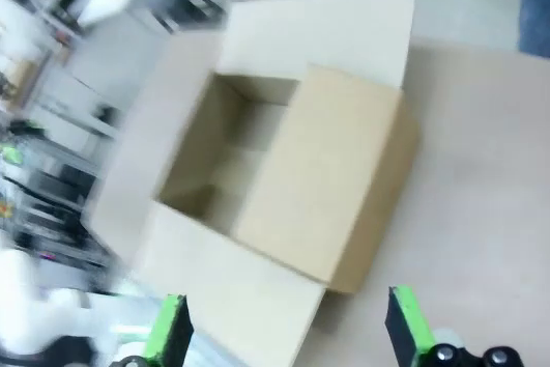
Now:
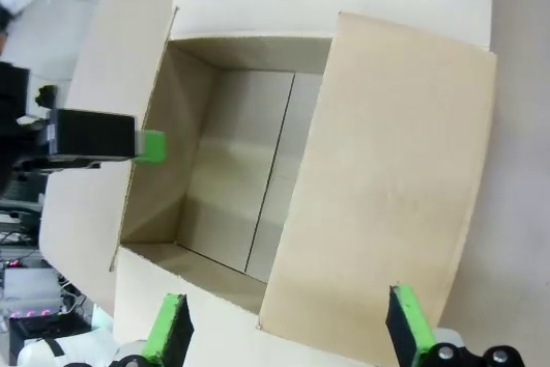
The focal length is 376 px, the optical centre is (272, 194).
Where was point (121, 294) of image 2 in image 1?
[148, 239]
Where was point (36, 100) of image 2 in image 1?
[95, 115]
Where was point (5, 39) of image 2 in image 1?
[70, 53]
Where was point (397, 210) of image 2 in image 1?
[320, 176]
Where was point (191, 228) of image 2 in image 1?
[207, 206]
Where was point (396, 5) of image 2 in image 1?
[347, 62]
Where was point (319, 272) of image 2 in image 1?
[271, 207]
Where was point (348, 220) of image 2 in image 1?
[291, 178]
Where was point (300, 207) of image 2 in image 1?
[266, 169]
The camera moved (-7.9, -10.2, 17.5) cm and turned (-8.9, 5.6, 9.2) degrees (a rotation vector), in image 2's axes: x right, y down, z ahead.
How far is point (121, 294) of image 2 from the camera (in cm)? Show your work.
In image 1: (148, 239)
Lens distortion: too large to triangulate
Depth by eye ~ 42.0 cm
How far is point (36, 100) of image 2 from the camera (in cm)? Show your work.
In image 1: (95, 115)
Lens distortion: too large to triangulate
Depth by eye ~ 250.4 cm
